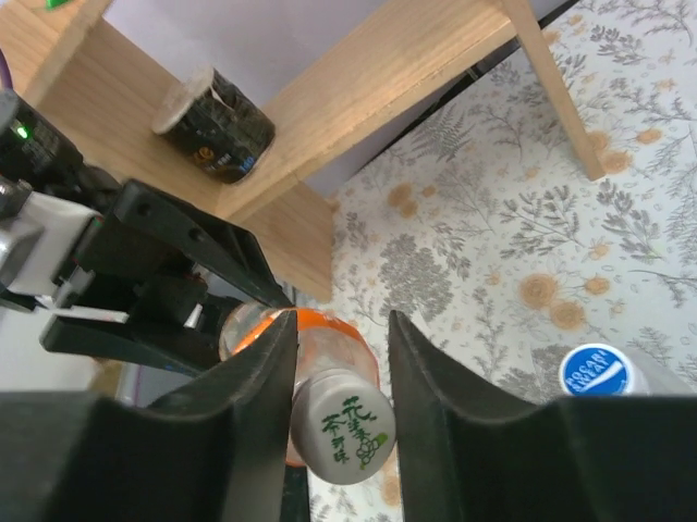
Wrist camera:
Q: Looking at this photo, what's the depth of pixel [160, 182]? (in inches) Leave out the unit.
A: 18.6
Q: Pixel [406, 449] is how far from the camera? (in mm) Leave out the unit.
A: 103
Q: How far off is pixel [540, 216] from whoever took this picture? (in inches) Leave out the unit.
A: 18.7
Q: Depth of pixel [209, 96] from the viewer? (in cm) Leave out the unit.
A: 44.7
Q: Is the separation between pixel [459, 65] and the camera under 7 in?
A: No
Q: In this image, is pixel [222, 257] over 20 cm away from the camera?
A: Yes
